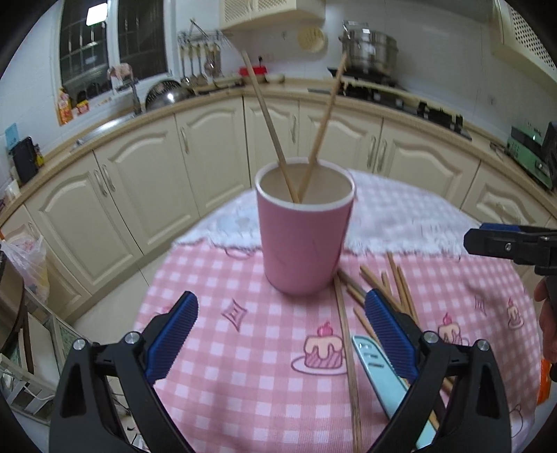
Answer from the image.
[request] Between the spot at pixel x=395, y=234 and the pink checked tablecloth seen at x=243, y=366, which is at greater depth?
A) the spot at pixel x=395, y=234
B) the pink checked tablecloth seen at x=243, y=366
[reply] A
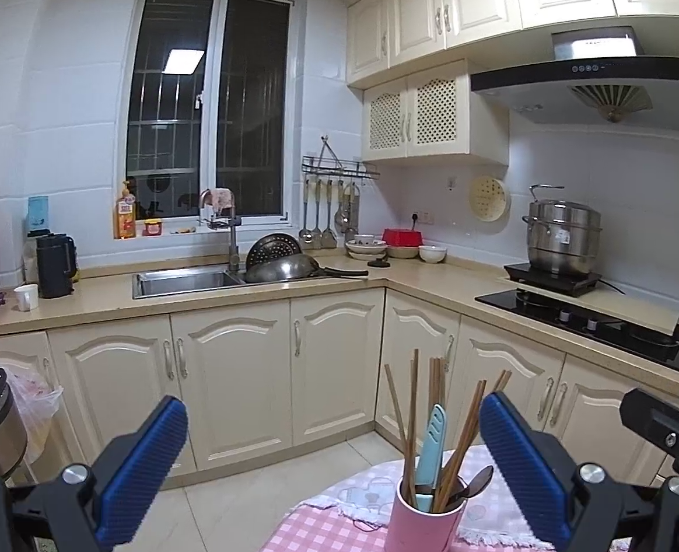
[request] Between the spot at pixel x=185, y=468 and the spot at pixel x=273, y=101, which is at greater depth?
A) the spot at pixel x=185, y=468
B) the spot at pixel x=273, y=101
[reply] B
